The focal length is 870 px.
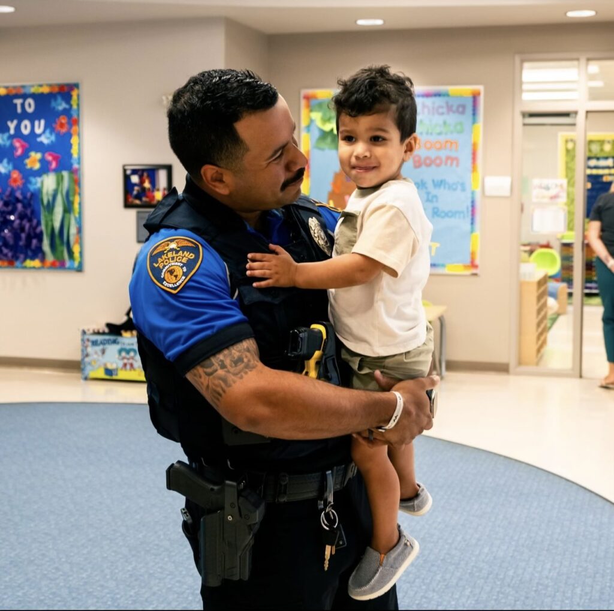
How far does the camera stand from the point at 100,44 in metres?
6.85

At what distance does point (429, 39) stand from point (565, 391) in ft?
9.89

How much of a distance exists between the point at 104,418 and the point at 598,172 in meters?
5.48

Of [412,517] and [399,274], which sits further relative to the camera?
[412,517]

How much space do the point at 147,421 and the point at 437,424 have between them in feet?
6.04

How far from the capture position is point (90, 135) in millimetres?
6996

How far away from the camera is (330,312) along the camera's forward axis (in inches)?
73.1

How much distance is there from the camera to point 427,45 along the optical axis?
7.08m

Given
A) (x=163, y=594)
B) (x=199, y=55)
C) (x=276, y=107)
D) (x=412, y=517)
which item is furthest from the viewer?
(x=199, y=55)

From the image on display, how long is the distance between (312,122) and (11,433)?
3.67 m

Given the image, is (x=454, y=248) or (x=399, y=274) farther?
(x=454, y=248)

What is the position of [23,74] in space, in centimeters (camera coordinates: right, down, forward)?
(-232, -189, 711)

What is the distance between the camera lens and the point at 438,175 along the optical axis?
7.16 metres

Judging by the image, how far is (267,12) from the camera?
6438 millimetres

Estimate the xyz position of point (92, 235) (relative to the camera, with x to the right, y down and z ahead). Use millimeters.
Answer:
(-1744, -564, 7055)

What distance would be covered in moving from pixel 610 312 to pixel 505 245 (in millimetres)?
1030

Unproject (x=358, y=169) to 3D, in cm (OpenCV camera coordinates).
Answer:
(12, -31, 198)

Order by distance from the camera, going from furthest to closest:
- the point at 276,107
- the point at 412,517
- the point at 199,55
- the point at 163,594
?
the point at 199,55
the point at 412,517
the point at 163,594
the point at 276,107

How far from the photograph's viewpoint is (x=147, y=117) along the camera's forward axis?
267 inches

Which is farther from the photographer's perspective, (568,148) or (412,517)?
(568,148)

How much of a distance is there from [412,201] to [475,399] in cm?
451

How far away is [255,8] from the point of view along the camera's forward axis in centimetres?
632

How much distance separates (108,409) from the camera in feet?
19.1
